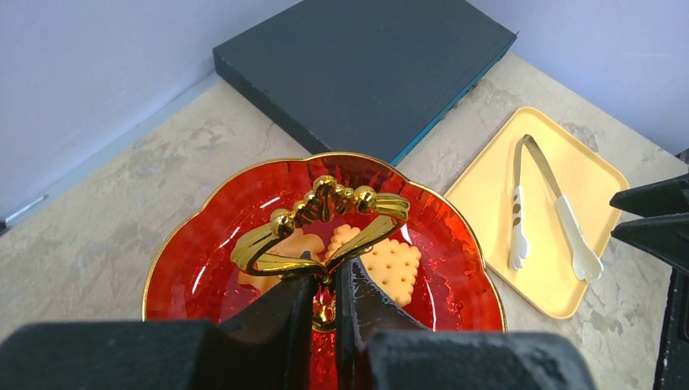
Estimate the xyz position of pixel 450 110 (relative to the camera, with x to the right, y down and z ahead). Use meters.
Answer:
(0.165, -0.143, 0.570)

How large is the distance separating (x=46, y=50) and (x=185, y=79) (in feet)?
0.562

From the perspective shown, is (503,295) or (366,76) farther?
(366,76)

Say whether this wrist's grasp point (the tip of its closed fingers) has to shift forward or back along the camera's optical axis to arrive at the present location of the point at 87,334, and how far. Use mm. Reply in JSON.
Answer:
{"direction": "back", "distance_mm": 115}

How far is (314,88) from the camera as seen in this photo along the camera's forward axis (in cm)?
47.5

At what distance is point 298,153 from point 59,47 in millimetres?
267

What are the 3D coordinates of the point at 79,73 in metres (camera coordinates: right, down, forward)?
(-0.282, -0.130, 0.359)

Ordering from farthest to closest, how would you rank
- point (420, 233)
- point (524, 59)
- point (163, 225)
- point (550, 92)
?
point (524, 59), point (550, 92), point (163, 225), point (420, 233)

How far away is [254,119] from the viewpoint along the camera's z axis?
0.485 metres

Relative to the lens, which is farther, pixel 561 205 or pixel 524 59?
pixel 524 59

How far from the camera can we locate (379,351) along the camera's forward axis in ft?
0.107

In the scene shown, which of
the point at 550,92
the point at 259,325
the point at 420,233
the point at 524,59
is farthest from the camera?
the point at 524,59

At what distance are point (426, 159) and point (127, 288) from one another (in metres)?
0.406

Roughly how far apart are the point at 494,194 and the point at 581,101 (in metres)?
0.321

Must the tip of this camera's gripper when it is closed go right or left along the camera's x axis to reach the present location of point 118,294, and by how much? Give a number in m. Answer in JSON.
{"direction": "left", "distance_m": 0.231}

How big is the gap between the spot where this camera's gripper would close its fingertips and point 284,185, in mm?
60

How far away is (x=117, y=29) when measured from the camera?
36.6 centimetres

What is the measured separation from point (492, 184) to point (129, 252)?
1.572 feet

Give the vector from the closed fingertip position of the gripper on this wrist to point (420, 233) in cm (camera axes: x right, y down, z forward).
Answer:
(4.6, -0.6, 4.2)

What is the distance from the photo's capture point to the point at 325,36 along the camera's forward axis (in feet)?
1.718

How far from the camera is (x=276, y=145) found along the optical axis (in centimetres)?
47.5

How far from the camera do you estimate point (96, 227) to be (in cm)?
38.1

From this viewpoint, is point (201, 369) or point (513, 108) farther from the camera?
point (513, 108)

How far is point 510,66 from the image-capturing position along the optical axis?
2.154 feet

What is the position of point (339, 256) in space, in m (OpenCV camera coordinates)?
(-0.004, 0.021, 0.125)

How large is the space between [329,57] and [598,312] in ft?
1.674

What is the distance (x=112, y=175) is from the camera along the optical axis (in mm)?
410
